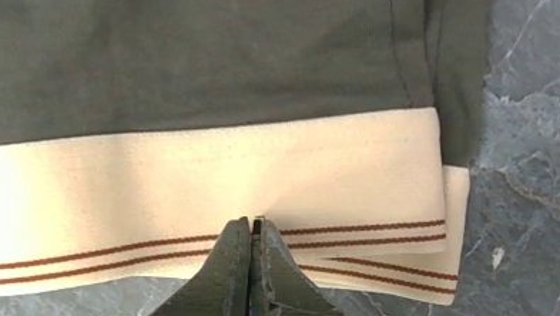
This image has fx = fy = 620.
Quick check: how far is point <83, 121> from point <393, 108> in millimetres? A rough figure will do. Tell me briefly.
About 83 mm, straight-line.
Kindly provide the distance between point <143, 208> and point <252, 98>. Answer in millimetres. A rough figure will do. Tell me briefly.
42 mm or so.
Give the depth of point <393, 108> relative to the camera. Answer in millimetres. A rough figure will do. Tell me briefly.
Approximately 158 mm.
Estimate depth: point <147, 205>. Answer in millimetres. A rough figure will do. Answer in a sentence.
It's about 167 mm away.
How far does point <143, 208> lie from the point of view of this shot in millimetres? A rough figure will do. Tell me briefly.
Close to 167 mm.
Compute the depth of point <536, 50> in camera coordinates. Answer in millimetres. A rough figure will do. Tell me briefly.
Approximately 161 mm.
